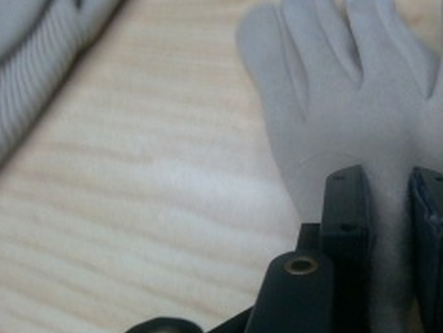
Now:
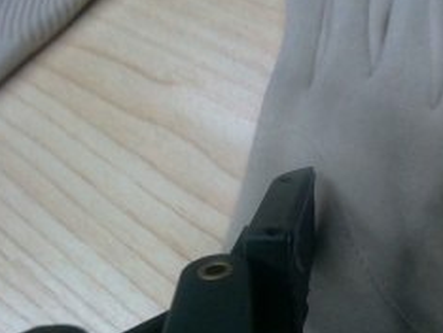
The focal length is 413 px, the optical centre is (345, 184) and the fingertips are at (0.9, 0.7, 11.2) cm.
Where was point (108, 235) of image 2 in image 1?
[129, 314]
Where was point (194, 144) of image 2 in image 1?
[189, 208]
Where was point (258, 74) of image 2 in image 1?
[231, 131]
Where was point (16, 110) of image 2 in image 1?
out of view
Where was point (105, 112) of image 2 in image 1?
[91, 201]
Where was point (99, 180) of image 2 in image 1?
[104, 265]
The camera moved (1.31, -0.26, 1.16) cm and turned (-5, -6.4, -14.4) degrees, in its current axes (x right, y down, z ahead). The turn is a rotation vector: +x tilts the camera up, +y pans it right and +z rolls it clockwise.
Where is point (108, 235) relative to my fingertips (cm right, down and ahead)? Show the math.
Same point in image 1: (129, 314)
Lens distortion: small
Corrected for the turn = (129, 314) rotated by (5, 6.4, 14.4) degrees = (168, 222)
Shift in x = 168 - 108 = 60 px
Pixels from centre = 168 - 345 = -177 px
Depth = (focal length · move right - pixels from centre · move ahead) / shift = (413 · 1.31 - (-177) · 1.16) / 60 = (541.03 - (-205.32)) / 60 = 746.35 / 60 = 12.4 cm
Right of the camera = (x - centre x) · depth / focal length = (108 - 345) · 12.4 / 413 = -7.1 cm
Down from the camera = (y - centre y) · depth / focal length = (235 - 184) · 12.4 / 413 = 1.5 cm
From the fingertips = (right, down, depth) - fingertips = (-7.1, 1.5, 12.4) - (0.9, 0.7, 11.2) = (-8.0, 0.8, 1.2) cm
Is that point where the fingertips would close? no
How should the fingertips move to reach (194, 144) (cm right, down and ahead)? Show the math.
Same point in image 1: (189, 208)
Lens distortion: small
Corrected for the turn = (189, 208) rotated by (5, 6.4, 14.4) degrees = (242, 139)
Shift in x = 242 - 194 = 48 px
Pixels from centre = 242 - 345 = -103 px
Depth = (focal length · move right - pixels from centre · move ahead) / shift = (413 · 1.31 - (-103) · 1.16) / 48 = (541.03 - (-119.48)) / 48 = 660.51 / 48 = 13.8 cm
Right of the camera = (x - centre x) · depth / focal length = (194 - 345) · 13.8 / 413 = -5.0 cm
Down from the camera = (y - centre y) · depth / focal length = (144 - 184) · 13.8 / 413 = -1.3 cm
From the fingertips = (right, down, depth) - fingertips = (-5.0, -1.3, 13.8) - (0.9, 0.7, 11.2) = (-5.9, -2.0, 2.6) cm
Is that point where the fingertips would close? no
